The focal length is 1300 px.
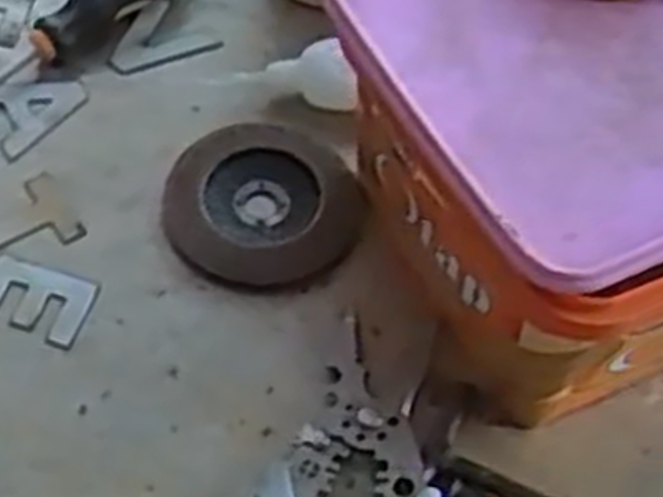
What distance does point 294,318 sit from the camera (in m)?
0.616

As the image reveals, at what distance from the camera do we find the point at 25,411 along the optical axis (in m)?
0.576

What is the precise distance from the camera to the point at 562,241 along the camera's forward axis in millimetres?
487

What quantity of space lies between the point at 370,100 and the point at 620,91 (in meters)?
0.107

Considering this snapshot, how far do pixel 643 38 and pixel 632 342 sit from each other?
127 millimetres

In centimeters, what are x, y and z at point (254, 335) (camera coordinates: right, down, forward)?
(-3.6, 4.1, 61.0)

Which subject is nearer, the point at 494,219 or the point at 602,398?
the point at 494,219

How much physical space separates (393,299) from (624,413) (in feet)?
0.387

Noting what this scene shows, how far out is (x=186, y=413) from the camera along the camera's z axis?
1.901 ft

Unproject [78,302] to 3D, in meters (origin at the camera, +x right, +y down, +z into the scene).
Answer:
(-0.120, 0.025, 0.614)

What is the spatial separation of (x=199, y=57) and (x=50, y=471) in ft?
0.837

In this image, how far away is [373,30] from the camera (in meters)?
0.553

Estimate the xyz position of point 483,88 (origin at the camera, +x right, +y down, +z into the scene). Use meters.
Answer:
(0.061, -0.064, 0.540)

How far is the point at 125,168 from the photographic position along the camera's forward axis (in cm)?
65.6

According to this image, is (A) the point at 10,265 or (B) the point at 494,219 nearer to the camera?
(B) the point at 494,219

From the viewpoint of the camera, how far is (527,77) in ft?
1.781

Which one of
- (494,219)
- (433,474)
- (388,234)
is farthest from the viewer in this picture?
(388,234)

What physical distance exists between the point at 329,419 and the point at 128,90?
8.81 inches

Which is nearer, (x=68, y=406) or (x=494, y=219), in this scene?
(x=494, y=219)

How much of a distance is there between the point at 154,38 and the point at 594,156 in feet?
0.964

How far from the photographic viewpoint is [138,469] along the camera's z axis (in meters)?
0.563

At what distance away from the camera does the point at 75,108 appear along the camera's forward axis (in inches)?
26.89

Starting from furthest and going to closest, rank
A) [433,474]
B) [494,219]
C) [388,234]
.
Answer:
[388,234]
[433,474]
[494,219]
